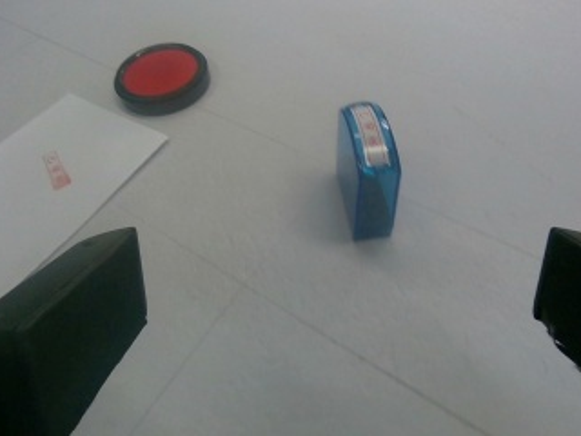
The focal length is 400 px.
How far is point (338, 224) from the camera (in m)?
0.221
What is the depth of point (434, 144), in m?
0.249
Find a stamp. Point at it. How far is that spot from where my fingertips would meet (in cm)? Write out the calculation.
Where the fingertips would meet: pixel (333, 240), depth ≈ 11.2 cm
Stamp: pixel (371, 168), depth ≈ 17.6 cm
Forward = object depth - fingertip depth = 17.6 - 11.2 = 6.4 cm
Right of the fingertips ≈ 2.2 cm
Down from the fingertips ≈ -2.8 cm
Distance = √(forward² + right² + down²) = √(6.4² + 2.2² + (-2.8)²) = 7.3 cm
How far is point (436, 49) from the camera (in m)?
0.301
